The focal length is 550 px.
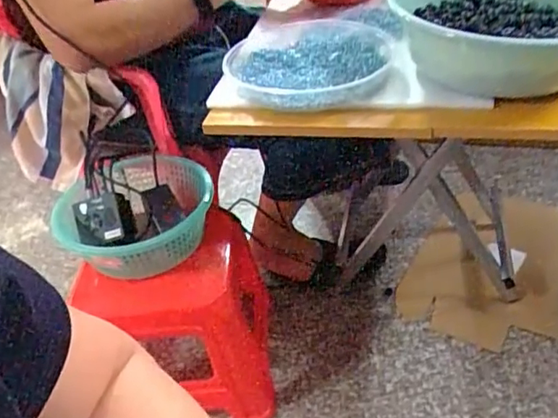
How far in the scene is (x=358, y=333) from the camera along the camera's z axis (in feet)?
3.548

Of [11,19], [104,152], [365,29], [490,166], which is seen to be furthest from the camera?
[490,166]

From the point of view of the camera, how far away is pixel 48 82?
0.932 metres

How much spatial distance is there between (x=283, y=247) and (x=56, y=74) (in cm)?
54.2

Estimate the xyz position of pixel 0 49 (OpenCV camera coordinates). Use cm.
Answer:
(-47.3, -27.1, 96.9)

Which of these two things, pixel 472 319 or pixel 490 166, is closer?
pixel 472 319

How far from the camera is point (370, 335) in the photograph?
1.069m

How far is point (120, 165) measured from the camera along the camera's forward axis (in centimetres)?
100.7

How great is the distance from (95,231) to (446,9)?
0.640m

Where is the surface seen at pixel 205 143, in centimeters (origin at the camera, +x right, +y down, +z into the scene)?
(-14.1, -12.6, 107.6)

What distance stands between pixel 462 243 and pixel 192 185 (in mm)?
623

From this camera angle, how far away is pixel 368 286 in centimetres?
117.8

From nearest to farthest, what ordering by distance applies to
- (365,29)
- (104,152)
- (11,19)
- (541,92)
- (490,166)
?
(541,92) < (365,29) < (11,19) < (104,152) < (490,166)

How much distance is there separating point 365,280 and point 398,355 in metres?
0.200

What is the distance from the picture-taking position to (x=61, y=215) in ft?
3.008

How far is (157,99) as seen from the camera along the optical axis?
98.4 centimetres

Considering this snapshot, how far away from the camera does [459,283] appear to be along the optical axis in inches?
44.57

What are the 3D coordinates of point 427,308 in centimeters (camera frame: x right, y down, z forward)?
(29.9, 20.0, 110.3)

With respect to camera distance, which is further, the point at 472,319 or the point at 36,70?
the point at 472,319

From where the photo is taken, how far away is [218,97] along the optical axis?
2.640ft

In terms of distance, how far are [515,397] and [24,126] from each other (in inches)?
38.02

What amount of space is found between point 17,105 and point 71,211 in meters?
0.220

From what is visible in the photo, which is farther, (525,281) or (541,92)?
(525,281)
